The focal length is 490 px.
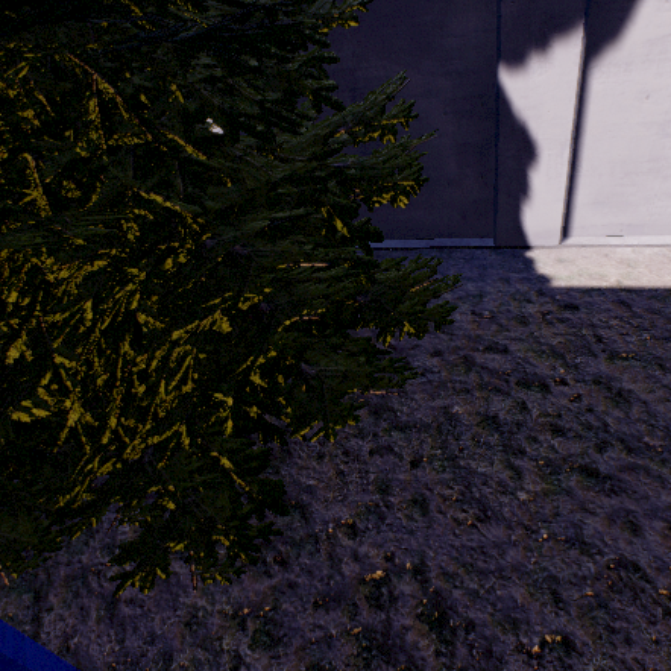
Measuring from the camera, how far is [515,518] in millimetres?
4331

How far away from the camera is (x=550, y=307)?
6156 mm

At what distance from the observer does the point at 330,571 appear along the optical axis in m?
4.34

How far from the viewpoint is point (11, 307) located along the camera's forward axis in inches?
153

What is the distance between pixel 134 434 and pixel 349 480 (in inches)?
80.1

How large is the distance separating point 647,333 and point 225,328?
4857 mm

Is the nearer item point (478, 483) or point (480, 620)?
point (480, 620)

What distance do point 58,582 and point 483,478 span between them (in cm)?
400

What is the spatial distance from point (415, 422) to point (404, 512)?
39.2 inches

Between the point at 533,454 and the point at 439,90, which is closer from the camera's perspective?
the point at 533,454

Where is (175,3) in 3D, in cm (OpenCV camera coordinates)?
(-117, -246, 345)

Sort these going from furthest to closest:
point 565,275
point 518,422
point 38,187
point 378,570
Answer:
point 565,275 > point 518,422 > point 378,570 > point 38,187

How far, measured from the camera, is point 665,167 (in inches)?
239

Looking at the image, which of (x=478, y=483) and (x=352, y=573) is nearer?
(x=352, y=573)

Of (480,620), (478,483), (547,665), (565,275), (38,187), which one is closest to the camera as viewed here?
(38,187)

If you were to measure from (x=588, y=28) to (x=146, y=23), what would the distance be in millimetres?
5052

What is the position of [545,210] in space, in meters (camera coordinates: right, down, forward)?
(3.04, -1.82, 6.68)

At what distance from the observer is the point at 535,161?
6.25 metres

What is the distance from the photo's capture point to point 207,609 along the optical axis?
171 inches

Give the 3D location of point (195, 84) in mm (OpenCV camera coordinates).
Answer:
(-1110, -2015, 3774)

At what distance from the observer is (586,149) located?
616 cm

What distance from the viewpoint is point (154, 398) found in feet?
12.5

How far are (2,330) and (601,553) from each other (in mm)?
5965
